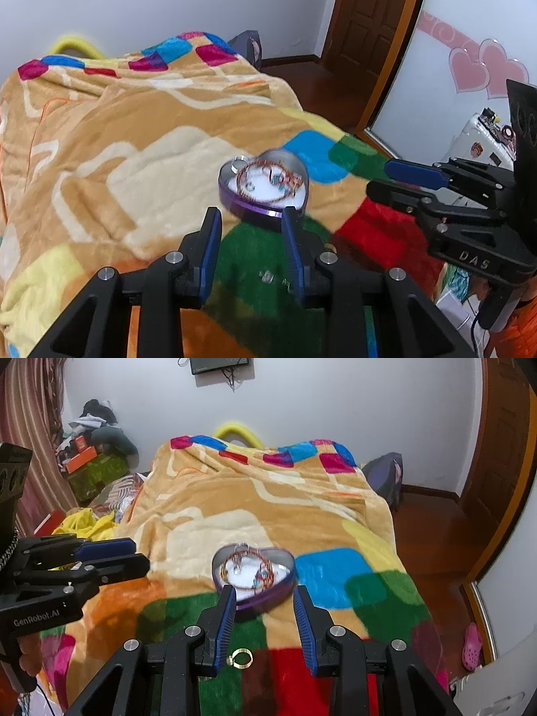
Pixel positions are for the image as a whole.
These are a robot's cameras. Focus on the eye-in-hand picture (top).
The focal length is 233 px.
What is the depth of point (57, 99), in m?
0.388
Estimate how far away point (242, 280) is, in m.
0.187
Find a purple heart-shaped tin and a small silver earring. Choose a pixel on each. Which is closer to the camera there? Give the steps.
Purple heart-shaped tin: pixel (262, 184), depth ≈ 25.8 cm
Small silver earring: pixel (267, 275), depth ≈ 19.3 cm
Depths: 19.3 < 25.8
Closer: small silver earring
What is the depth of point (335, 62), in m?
1.936
